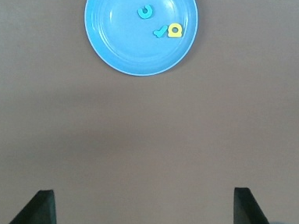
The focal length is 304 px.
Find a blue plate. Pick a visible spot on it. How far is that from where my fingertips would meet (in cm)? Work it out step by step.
Where the fingertips would meet: at (146, 195), depth ≈ 16.4 cm
Blue plate: at (116, 39), depth ≈ 55.3 cm
Forward = object depth − fingertip depth = 55.3 − 16.4 = 38.9 cm
Right of the fingertips ≈ -7.9 cm
Down from the fingertips ≈ -13.9 cm
Total distance = √(forward² + right² + down²) = √(38.9² + (-7.9)² + (-13.9)²) = 42.1 cm
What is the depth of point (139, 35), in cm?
55.1
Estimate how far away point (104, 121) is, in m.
0.589
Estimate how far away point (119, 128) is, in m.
0.591
